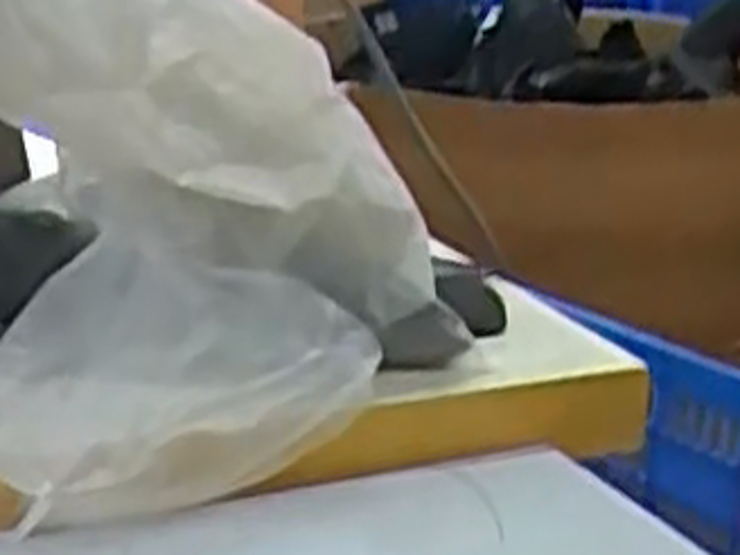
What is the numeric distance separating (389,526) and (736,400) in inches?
30.76

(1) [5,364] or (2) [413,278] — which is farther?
(2) [413,278]

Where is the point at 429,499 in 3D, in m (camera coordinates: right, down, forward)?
(0.029, 0.108, 0.760)

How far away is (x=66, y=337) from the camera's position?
73.1 centimetres

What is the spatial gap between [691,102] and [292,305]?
1.699m

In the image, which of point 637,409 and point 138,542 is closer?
point 138,542

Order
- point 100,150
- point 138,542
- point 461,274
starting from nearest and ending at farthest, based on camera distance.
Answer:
point 138,542, point 100,150, point 461,274

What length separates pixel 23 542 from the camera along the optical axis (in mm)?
658

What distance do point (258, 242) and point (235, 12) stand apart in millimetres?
158

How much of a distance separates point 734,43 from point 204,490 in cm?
206.0

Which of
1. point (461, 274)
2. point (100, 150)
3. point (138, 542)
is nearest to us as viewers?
point (138, 542)

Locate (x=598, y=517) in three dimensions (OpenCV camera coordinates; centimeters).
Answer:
(11.4, 12.0, 78.9)

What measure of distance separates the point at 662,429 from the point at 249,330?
86.1 centimetres

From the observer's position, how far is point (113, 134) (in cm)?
75.6

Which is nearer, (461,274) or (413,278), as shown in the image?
(413,278)

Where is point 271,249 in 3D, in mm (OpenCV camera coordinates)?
(-47, -13, 742)

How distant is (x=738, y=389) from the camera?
57.84 inches

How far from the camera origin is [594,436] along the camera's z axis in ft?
2.757

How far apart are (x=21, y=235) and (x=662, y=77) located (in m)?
1.901

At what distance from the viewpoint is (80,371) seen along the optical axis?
72.7 cm

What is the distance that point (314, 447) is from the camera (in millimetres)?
733

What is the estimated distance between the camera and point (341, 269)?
30.16 inches

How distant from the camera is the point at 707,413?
1.485 metres
